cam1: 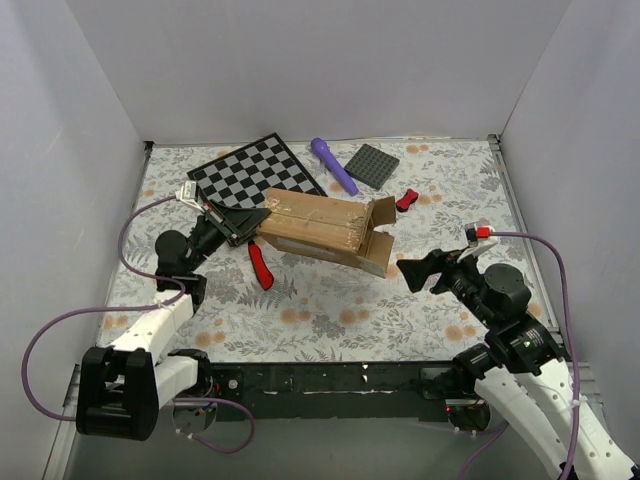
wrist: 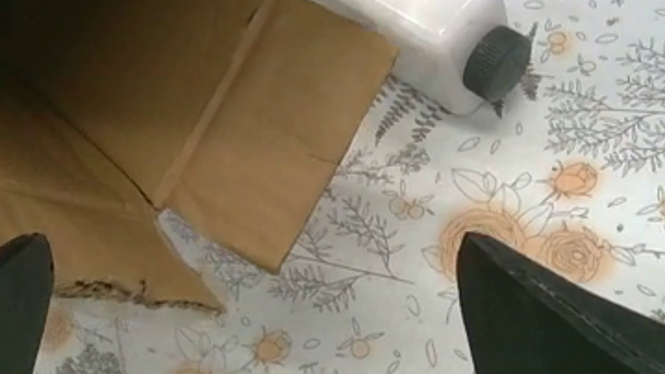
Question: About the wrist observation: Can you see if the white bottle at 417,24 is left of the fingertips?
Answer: No.

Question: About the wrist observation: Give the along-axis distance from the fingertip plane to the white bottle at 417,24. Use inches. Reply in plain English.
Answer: 7.5 inches more.

